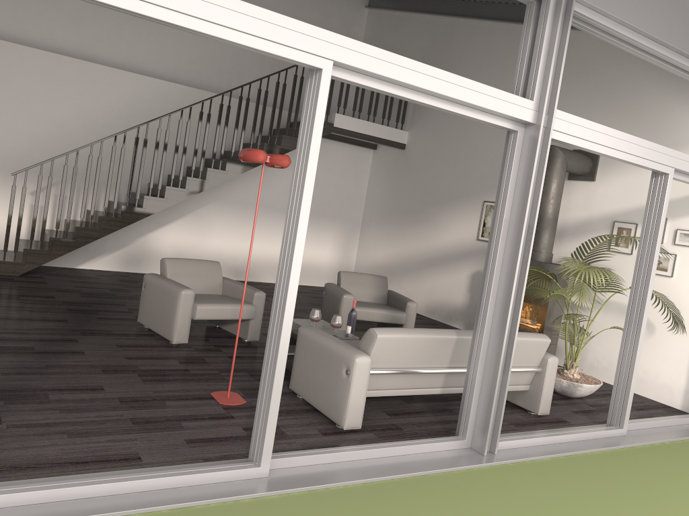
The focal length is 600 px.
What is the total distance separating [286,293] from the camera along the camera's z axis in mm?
3085

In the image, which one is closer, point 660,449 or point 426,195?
point 660,449

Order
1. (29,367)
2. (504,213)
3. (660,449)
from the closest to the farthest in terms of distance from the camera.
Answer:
(504,213), (29,367), (660,449)

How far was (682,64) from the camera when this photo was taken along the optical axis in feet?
15.4

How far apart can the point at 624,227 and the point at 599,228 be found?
328 millimetres

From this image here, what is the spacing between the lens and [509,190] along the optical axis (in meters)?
3.93

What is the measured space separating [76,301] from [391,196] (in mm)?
5717

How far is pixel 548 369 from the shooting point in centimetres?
498

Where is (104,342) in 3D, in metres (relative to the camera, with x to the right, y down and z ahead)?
(-2.09, 0.94, 5.20)

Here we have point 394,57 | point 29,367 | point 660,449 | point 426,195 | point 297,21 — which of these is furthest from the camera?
point 426,195

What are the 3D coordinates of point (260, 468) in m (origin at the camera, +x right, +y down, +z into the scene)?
(-0.44, 1.22, 3.11)

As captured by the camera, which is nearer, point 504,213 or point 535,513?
point 535,513

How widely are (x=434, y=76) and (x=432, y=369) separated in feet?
7.00

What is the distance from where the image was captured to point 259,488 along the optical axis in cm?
301

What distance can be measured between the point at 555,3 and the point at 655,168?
1639 mm

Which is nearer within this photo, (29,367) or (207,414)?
(207,414)

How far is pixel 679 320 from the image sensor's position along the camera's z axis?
19.4 feet

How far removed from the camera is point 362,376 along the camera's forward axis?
13.0ft

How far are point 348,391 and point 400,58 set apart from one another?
214cm

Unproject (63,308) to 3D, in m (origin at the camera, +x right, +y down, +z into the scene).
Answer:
(-2.94, 0.76, 6.23)

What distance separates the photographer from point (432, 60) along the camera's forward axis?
33.1 ft

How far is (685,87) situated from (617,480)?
4.46m

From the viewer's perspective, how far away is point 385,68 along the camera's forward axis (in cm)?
321
